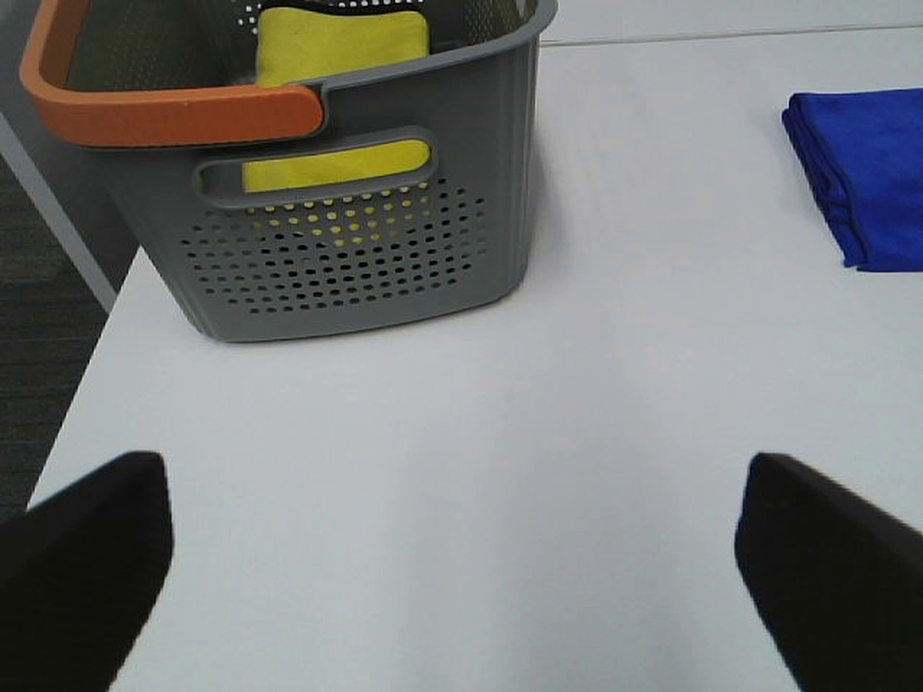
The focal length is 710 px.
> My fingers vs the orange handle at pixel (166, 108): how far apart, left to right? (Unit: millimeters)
123 millimeters left
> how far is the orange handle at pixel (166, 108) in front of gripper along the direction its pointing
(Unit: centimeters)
22 centimeters
